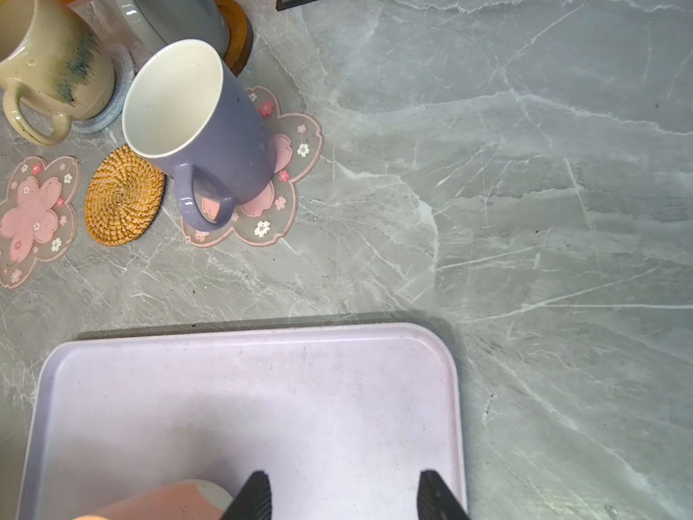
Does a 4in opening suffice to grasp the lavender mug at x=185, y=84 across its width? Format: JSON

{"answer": true}

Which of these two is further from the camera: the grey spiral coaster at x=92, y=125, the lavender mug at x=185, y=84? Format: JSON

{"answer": "grey spiral coaster"}

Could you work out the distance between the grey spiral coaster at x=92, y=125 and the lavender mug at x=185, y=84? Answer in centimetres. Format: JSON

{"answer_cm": 21}

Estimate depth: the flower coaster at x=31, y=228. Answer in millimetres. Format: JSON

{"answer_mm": 398}

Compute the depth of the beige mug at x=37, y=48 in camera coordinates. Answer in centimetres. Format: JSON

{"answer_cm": 31}

